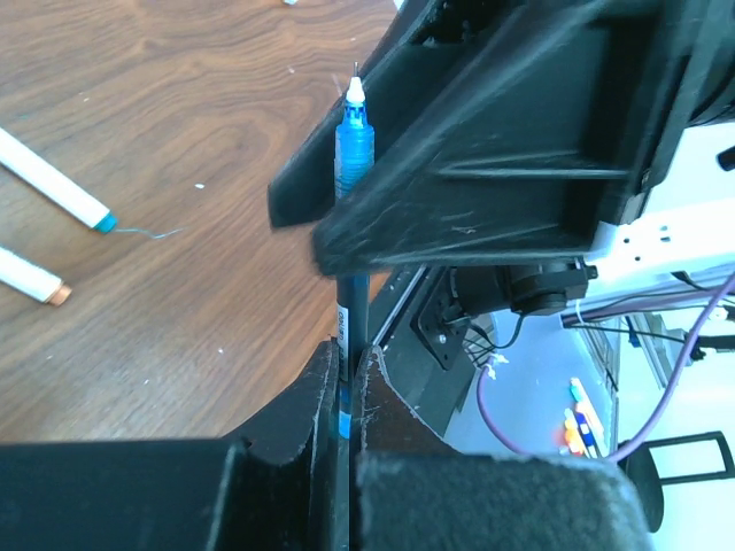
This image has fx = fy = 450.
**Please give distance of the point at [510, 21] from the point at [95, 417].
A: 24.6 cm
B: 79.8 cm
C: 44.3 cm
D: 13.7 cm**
A

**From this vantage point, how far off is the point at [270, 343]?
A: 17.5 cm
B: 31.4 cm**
B

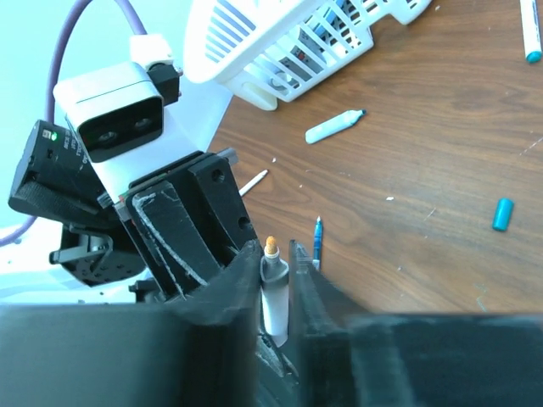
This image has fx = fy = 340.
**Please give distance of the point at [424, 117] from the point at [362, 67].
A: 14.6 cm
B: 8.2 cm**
A

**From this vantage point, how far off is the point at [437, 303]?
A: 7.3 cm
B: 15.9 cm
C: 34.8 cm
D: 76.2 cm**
C

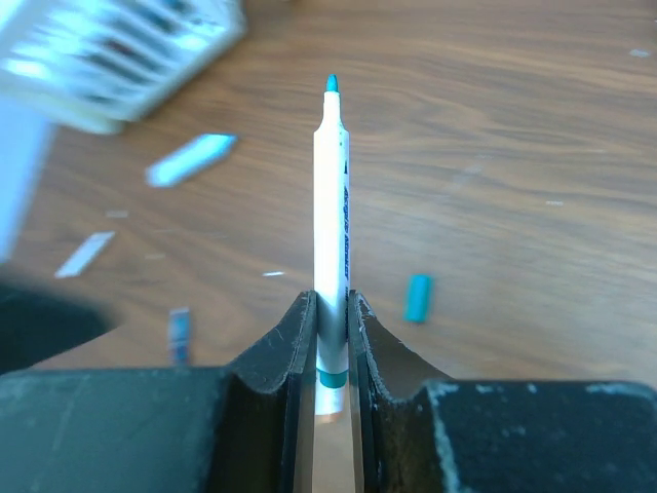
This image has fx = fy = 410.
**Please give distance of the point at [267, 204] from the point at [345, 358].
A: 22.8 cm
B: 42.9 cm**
A

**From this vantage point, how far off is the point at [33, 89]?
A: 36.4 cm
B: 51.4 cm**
A

